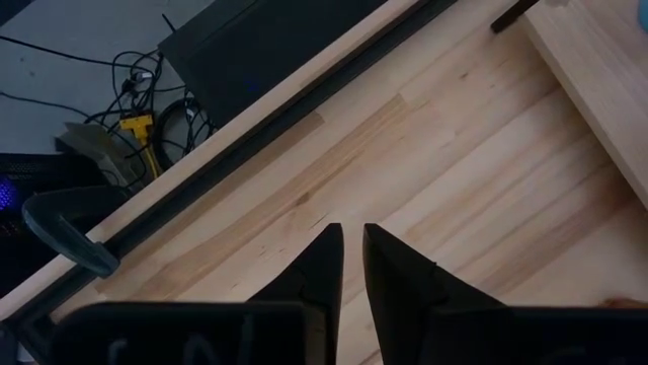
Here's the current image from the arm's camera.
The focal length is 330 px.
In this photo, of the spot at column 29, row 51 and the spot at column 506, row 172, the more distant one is the spot at column 29, row 51.
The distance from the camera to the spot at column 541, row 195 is 13.2 in.
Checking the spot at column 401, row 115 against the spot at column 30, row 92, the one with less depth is the spot at column 401, row 115.
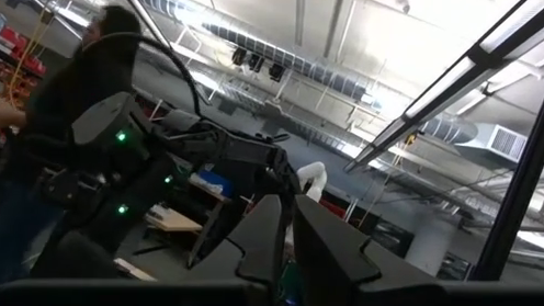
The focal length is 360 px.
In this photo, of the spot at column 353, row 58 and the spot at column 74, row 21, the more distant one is the spot at column 74, row 21.
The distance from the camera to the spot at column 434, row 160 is 180.4 in.
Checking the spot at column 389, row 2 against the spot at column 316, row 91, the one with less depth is the spot at column 389, row 2.
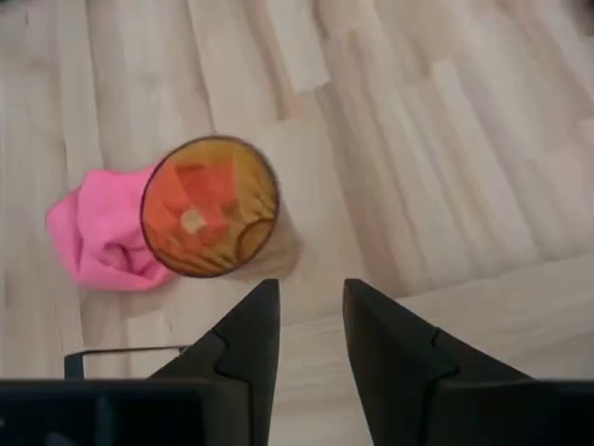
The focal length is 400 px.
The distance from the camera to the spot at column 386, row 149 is 15.6 in.
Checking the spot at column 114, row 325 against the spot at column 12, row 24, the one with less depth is the spot at column 114, row 325.
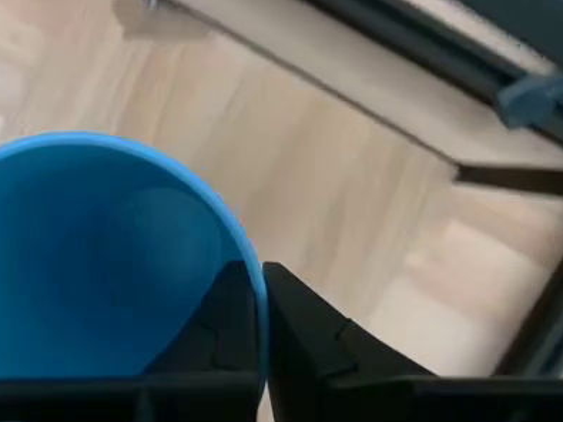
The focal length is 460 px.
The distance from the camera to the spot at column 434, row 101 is 10.6 in.
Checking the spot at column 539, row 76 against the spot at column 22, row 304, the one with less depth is the spot at column 22, row 304.
